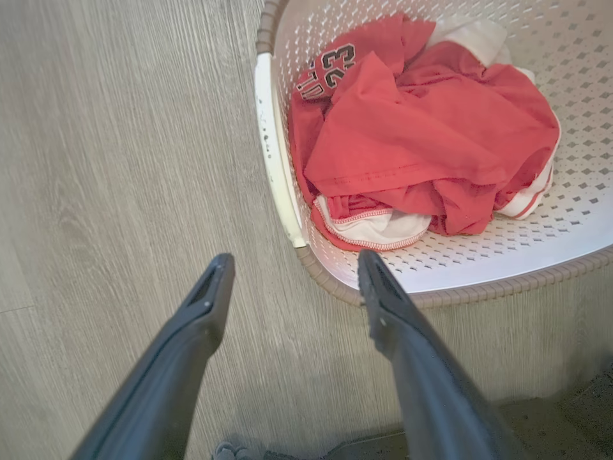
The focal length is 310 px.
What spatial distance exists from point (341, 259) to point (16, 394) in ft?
1.44

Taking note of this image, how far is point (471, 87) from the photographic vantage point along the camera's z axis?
28.0 cm

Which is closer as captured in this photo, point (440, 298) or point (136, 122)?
point (440, 298)

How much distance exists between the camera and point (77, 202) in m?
0.33

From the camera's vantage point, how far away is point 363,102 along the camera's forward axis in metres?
0.25

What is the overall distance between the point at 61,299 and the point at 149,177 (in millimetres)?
176

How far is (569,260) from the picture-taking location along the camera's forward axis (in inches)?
9.03

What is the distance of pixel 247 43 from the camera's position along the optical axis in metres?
0.32

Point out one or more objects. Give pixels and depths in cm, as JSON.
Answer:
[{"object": "white garment", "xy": [472, 34], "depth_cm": 27.8}, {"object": "red jersey", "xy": [409, 127], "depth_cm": 25.6}]

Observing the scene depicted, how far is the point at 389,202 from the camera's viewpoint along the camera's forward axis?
0.971ft

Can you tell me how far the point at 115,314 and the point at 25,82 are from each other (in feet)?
0.88

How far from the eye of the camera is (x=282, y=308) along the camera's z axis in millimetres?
373

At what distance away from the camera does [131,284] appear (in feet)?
1.15

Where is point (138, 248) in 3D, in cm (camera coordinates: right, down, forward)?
(-18.6, 2.1, 34.3)

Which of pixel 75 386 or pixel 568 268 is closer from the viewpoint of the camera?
pixel 568 268

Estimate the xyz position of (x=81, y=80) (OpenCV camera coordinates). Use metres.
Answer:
(-0.239, -0.159, 0.318)

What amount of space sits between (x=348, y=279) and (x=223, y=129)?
0.21 m

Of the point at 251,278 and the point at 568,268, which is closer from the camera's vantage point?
the point at 568,268
